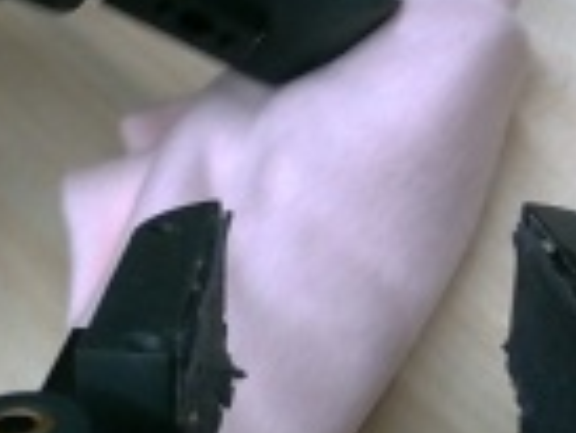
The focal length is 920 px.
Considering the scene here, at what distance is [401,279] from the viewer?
13.8 centimetres

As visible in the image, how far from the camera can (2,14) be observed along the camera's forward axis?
20.4 cm

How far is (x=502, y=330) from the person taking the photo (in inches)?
5.78

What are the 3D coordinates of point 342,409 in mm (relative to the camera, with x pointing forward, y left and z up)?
(136, -8, -29)

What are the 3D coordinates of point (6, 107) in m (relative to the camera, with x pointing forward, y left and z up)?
(0.192, 0.059, 0.023)

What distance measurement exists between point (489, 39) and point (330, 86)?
25 millimetres

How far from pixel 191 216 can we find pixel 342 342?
0.047 meters

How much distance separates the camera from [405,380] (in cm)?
14.8

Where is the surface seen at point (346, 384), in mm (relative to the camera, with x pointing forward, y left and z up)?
(135, -9, -25)

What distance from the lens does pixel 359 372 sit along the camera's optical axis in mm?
136

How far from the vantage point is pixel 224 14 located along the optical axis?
133 mm

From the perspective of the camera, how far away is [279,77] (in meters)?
0.142

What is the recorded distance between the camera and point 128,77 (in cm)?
18.8

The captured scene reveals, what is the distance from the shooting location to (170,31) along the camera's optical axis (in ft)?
0.450
